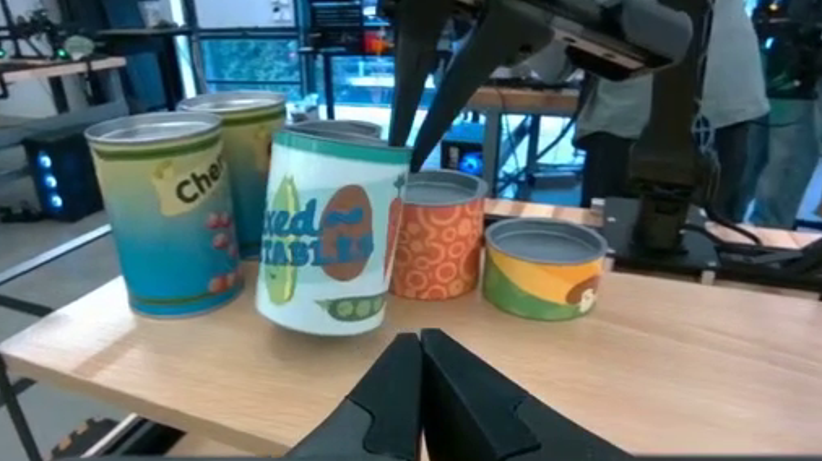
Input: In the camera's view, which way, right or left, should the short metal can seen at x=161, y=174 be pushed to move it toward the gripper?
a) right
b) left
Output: a
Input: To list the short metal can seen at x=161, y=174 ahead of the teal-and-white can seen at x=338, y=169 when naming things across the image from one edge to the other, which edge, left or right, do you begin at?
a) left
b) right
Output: a
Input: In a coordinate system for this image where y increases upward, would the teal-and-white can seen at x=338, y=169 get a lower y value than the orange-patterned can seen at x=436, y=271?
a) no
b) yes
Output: a
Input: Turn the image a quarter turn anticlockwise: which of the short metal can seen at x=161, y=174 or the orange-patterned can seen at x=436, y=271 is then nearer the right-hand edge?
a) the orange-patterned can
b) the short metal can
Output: a
